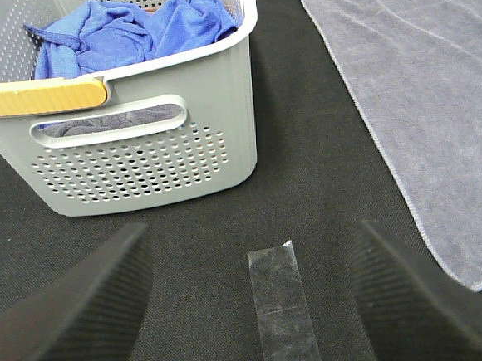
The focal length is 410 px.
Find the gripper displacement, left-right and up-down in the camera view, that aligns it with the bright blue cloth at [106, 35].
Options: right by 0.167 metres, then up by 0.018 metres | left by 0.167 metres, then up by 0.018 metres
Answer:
left by 0.167 metres, then up by 0.018 metres
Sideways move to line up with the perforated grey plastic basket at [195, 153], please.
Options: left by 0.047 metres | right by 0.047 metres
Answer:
left by 0.047 metres
